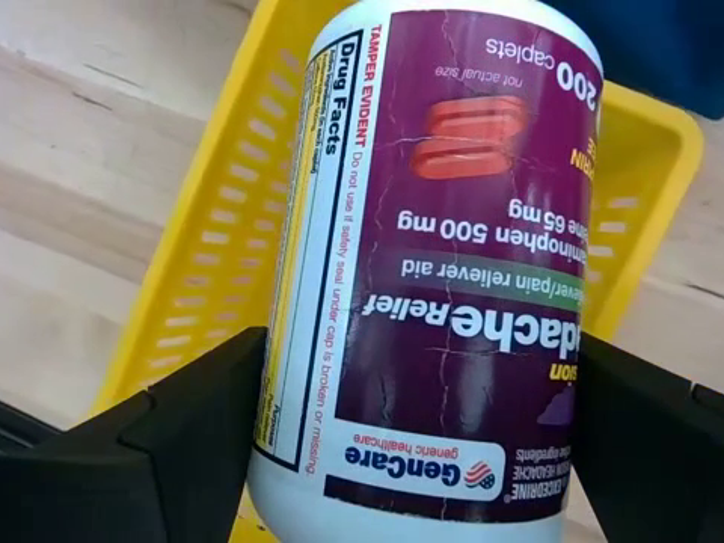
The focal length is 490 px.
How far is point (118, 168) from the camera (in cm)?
22.1
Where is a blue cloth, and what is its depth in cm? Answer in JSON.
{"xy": [688, 50], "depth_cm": 13.9}
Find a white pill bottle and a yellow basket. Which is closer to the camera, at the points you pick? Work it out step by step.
White pill bottle: at (420, 385), depth ~ 6.9 cm
Yellow basket: at (208, 284), depth ~ 15.1 cm
Depths: 6.9 < 15.1
Closer to the camera: white pill bottle
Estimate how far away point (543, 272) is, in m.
0.08
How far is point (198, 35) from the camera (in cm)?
21.1
